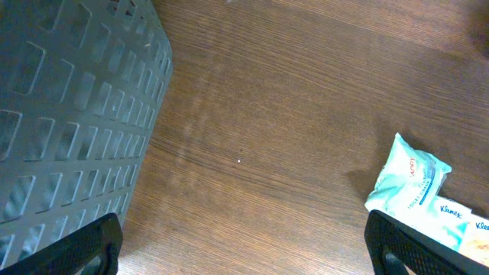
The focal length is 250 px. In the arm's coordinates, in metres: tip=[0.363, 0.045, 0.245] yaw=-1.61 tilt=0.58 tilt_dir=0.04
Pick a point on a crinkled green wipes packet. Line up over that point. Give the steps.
Crinkled green wipes packet: pixel (413, 173)
Spot straight below the gripper: (254, 184)
Gap right in the image ≈ 0.196 m
Gap up in the image ≈ 0.018 m
Image right, in the arm's axes = (cos(yaw), sin(yaw)) = (cos(-1.61), sin(-1.61)) = (-0.039, -0.999)
Image up, in the arm's axes = (-sin(yaw), cos(yaw)) = (0.999, -0.039)
Move = gap right × image right + gap up × image up = 0.196 × (-0.039, -0.999) + 0.018 × (0.999, -0.039) = (0.010, -0.197) m
New position = tip + move = (0.363, 0.045) + (0.010, -0.197) = (0.373, -0.152) m
Distance to move = √(0.010² + (-0.197)²) = 0.197 m
Lined up already (within 0.02 m)? 0.197 ≥ 0.02, so no
